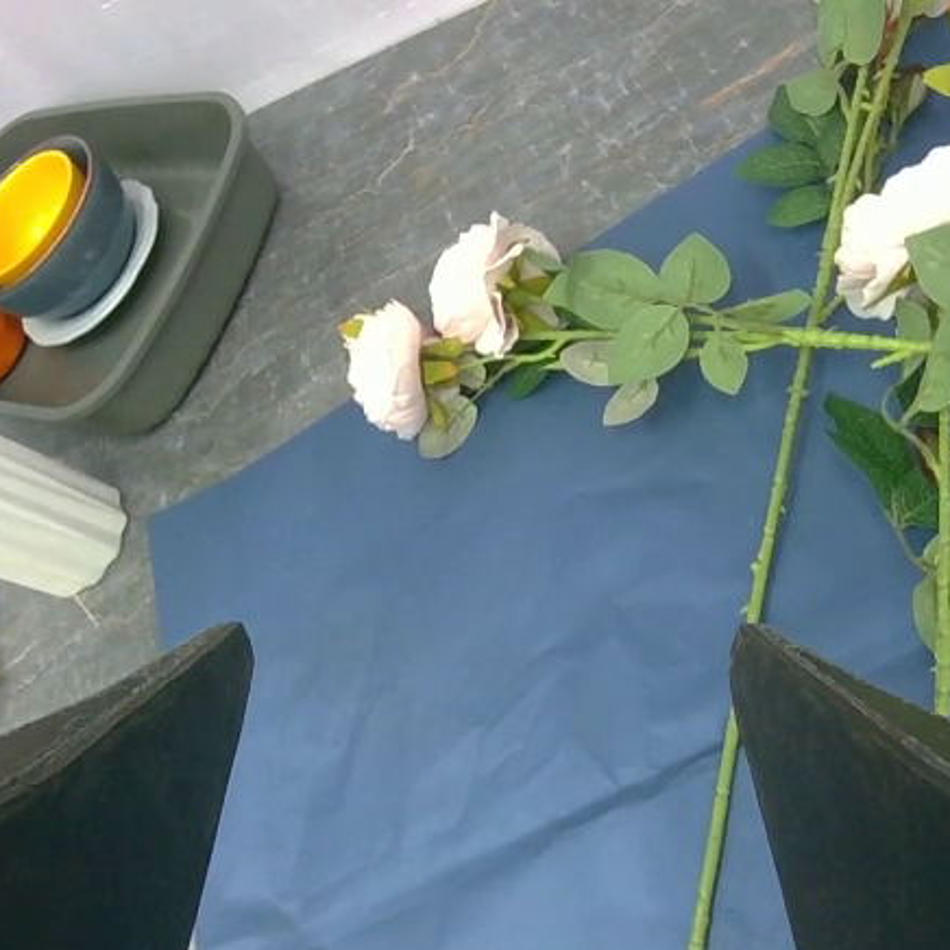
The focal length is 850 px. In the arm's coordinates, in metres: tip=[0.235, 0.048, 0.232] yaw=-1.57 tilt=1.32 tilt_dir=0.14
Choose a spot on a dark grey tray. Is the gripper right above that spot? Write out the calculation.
Dark grey tray: at (123, 375)
Where the gripper would land: (757, 784)
Error right in the image ≈ -0.335 m
Error up in the image ≈ 0.252 m
Image right, in the arm's axes = (cos(yaw), sin(yaw)) = (cos(-1.57), sin(-1.57)) = (0.001, -1.000)
Image up, in the arm's axes = (-sin(yaw), cos(yaw)) = (1.000, 0.001)
Move = error right × image right + error up × image up = -0.335 × (0.001, -1.000) + 0.252 × (1.000, 0.001) = (0.252, 0.335) m
New position = tip + move = (0.235, 0.048) + (0.252, 0.335) = (0.487, 0.383) m
Distance to move = √(0.252² + 0.335²) = 0.419 m
Lined up (within 0.02 m)? 0.419 ≥ 0.02, so no
